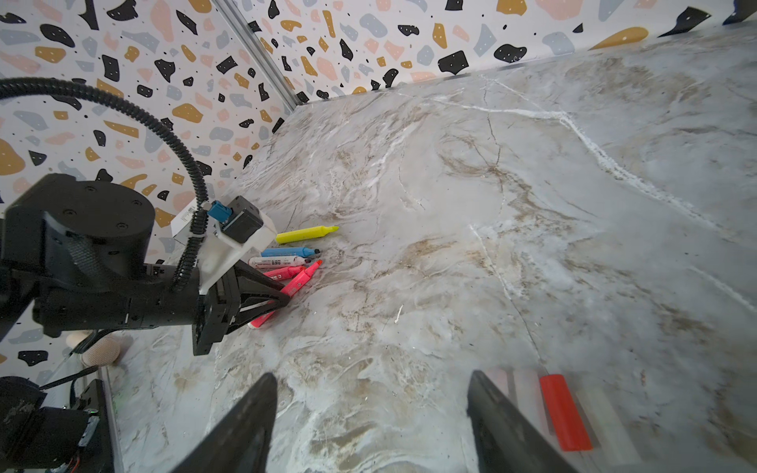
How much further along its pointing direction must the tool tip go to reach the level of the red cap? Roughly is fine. 4 centimeters.
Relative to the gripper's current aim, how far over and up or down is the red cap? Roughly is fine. Right by 12 centimeters, down by 8 centimeters.
